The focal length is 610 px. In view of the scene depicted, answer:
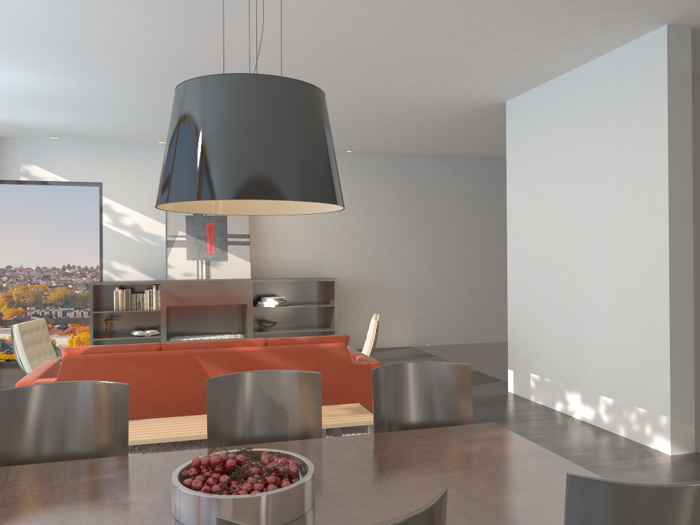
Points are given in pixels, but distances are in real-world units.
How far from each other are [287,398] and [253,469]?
790 millimetres

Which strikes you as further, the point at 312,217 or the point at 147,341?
the point at 312,217

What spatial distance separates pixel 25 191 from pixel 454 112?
19.7 ft

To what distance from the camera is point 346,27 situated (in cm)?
445

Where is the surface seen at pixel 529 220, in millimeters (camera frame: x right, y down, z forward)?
(1825, -374, 6166)

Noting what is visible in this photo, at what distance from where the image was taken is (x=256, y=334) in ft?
30.0

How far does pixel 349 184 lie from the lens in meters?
9.73

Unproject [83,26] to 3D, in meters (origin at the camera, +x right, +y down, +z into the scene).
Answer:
(-1.93, -1.67, 4.39)

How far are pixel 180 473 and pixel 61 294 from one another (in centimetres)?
766

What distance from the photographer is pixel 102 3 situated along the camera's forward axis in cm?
400

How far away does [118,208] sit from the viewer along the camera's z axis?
8.76 metres

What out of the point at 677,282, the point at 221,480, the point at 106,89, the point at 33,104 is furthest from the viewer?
the point at 33,104

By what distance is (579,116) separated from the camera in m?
5.39

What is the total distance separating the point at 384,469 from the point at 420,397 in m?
0.72

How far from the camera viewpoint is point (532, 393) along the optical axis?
6.14 m

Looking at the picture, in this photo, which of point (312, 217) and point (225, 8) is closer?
point (225, 8)

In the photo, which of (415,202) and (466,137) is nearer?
(466,137)

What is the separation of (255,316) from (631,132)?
5.99 meters

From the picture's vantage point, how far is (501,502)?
1.82m

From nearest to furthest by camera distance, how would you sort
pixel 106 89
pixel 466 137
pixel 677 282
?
pixel 677 282 → pixel 106 89 → pixel 466 137

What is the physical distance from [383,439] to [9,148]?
7963 mm

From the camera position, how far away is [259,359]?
176 inches

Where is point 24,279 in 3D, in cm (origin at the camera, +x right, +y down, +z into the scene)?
(-456, 32, 849)
